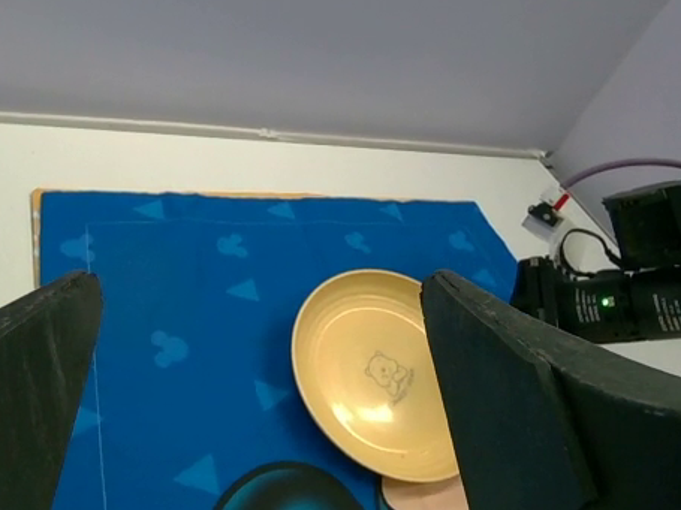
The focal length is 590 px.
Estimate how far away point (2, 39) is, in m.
0.629
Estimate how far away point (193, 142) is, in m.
0.738
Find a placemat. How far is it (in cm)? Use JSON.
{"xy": [201, 459], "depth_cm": 43.9}
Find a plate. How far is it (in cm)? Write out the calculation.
Position in the image: (364, 373)
Endpoints: (345, 274), (387, 476)
Size in pixels = √((387 - 345)² + (476 - 274)²) = 206 px
Physical size ≈ 19.3 cm
Distance = focal length · physical size / size in pixels = 590 · 19.3 / 206 = 55.3 cm
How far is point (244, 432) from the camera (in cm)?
46.5
